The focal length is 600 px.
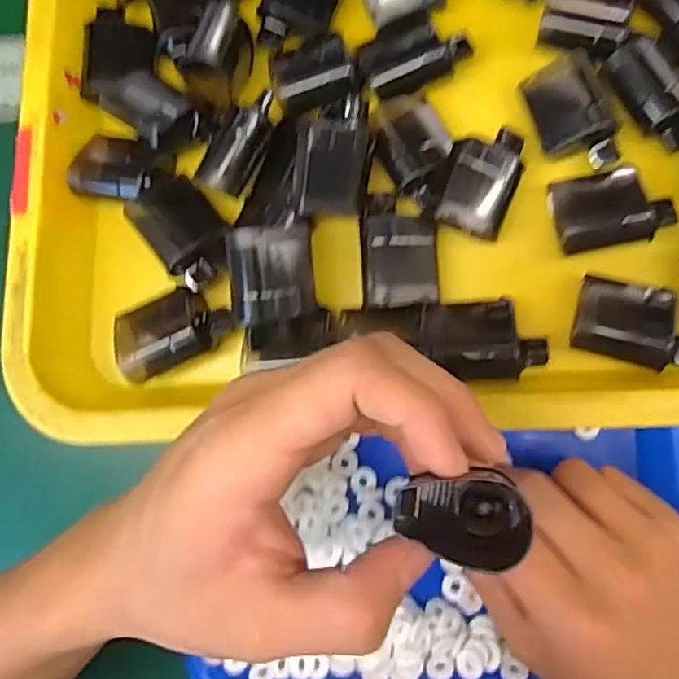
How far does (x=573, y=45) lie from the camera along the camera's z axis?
267 millimetres

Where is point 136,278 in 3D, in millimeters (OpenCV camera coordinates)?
(-111, -37, 355)

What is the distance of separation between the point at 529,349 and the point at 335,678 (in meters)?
0.18

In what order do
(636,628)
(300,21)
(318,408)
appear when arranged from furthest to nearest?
(300,21), (636,628), (318,408)

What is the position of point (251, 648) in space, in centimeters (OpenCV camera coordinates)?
(-2.1, 8.0, 17.3)

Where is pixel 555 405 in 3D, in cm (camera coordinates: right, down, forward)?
(9.6, 2.8, 25.8)

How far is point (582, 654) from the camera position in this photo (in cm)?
21.6

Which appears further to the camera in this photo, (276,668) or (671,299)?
(276,668)

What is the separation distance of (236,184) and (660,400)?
22.0 cm

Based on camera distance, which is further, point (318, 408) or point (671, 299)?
point (671, 299)

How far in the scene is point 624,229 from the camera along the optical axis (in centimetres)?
25.6

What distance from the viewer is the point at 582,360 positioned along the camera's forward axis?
265 millimetres

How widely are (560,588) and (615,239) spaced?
14.9 cm

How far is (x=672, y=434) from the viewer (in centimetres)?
27.5

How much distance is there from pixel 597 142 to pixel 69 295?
0.896 ft

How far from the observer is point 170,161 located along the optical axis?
328 mm

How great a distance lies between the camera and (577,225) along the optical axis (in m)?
0.26

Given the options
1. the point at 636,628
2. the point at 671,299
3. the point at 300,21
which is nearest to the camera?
the point at 636,628

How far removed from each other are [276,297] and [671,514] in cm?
19.4

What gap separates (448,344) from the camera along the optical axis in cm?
27.1

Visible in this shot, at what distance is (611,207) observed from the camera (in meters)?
0.26

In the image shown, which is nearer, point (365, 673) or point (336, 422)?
point (336, 422)

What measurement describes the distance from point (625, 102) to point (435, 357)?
0.503 ft
